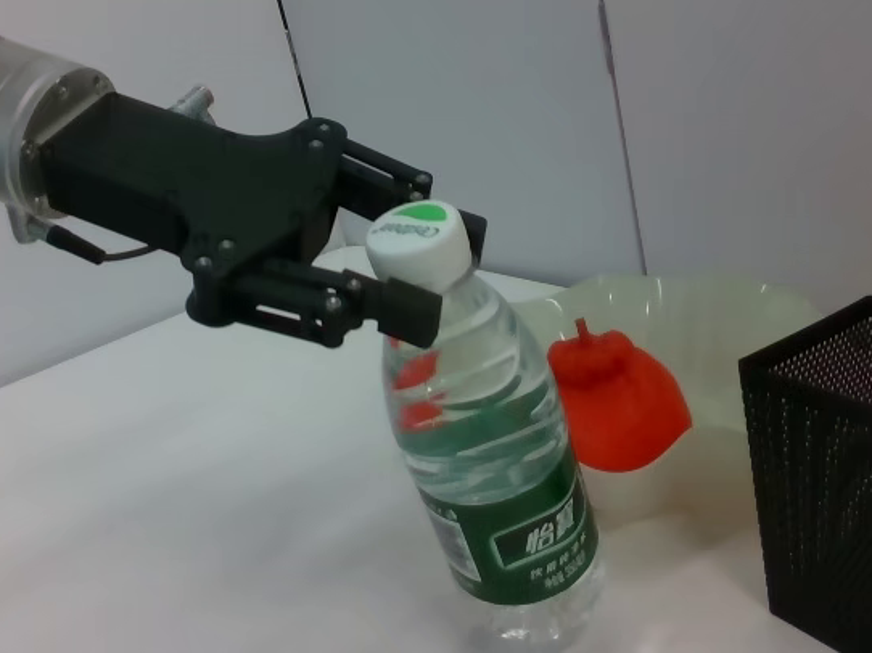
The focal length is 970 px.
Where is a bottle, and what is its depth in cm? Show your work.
Location: (486, 484)
Endpoints: (401, 449), (561, 400)
Size in the image = √((561 - 401)² + (449 - 400)²) = 167 px
Real size ≈ 6.4 cm
Depth = focal length · real size / size in the image = 970 · 6.4 / 167 = 37.2 cm
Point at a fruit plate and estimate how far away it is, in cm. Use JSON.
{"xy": [719, 306], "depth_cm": 56.6}
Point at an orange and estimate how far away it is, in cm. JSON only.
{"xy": [621, 399], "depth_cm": 47.5}
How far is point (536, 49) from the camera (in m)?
0.71
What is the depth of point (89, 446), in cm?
69.7
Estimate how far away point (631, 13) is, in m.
0.63
